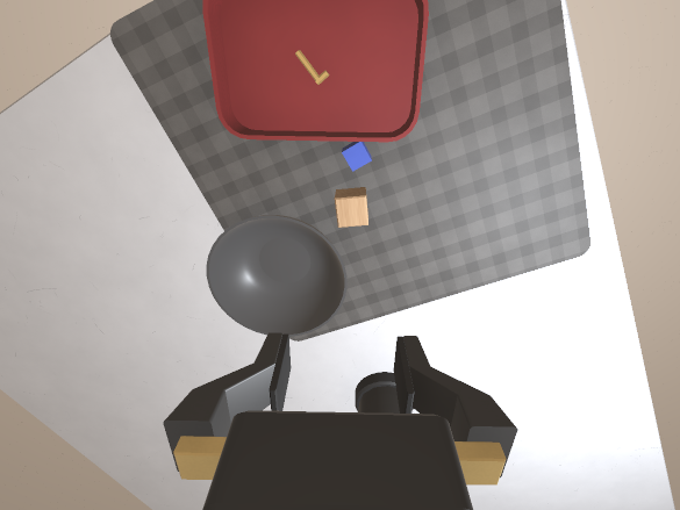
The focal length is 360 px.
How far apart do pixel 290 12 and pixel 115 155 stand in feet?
0.81

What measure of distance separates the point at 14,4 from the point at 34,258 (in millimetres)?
1174

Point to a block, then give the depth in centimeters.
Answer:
[351, 207], 39.0 centimeters

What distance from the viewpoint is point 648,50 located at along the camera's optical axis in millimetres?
1091

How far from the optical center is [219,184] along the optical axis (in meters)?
0.42

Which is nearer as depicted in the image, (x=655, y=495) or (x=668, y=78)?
(x=655, y=495)

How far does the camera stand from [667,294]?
1479mm

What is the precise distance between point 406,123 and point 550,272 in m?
0.27

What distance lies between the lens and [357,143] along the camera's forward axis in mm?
370

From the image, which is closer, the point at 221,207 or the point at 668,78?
the point at 221,207

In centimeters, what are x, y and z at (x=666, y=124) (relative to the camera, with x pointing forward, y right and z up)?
(118.4, 109.0, 43.4)

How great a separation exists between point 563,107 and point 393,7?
0.649 ft

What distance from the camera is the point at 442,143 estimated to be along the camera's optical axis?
0.39 metres

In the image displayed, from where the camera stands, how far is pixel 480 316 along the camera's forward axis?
1.607 feet

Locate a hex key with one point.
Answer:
(310, 69)

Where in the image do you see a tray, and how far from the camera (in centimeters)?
[333, 37], 34.5 centimeters

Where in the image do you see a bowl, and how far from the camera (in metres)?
(277, 275), 0.470 metres

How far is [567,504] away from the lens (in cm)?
67.4

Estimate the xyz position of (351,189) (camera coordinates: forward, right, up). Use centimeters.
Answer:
(40.8, 1.3, 7.3)

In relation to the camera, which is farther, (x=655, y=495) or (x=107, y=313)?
(x=655, y=495)

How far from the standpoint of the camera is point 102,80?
1.240ft
